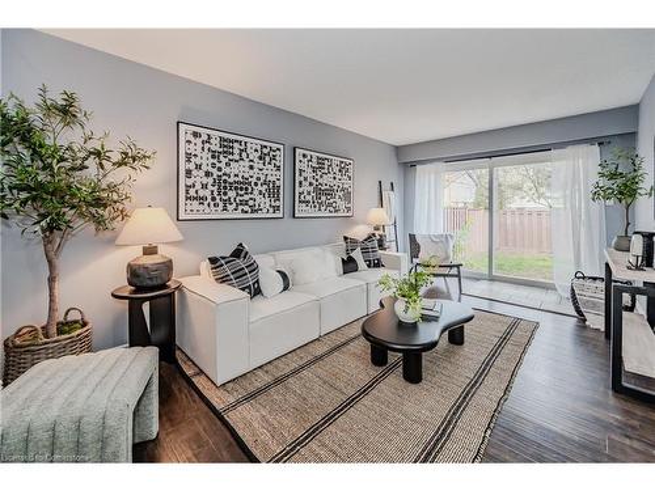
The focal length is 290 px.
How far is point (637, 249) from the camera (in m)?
2.158
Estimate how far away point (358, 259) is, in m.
3.762
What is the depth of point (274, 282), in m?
2.699
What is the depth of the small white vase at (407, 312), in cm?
220.9
